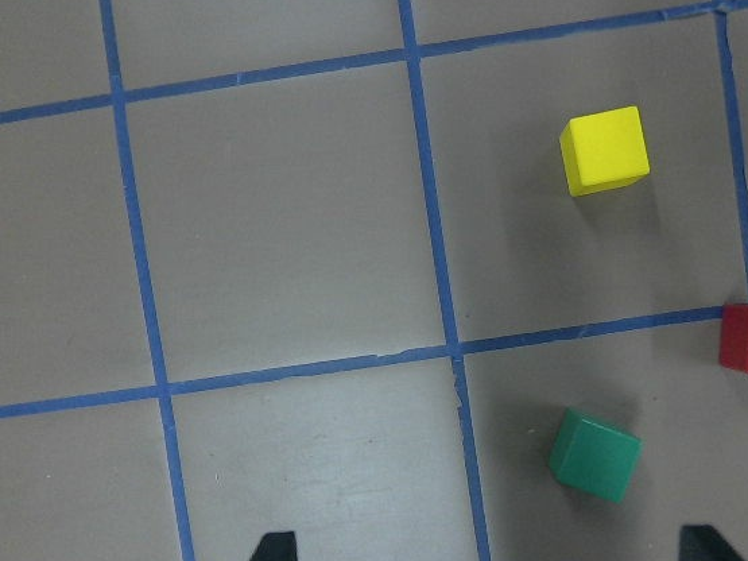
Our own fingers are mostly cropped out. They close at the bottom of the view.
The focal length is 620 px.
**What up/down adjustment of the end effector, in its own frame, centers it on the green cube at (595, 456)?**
Down by 7.4 cm.

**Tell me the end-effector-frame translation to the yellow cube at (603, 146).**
Right by 10.4 cm, then up by 14.6 cm, then forward by 30.2 cm.

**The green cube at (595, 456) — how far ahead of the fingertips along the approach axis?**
About 28.2 cm.

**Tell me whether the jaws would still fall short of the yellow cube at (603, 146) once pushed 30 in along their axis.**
No.

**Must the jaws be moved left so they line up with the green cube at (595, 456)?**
No.

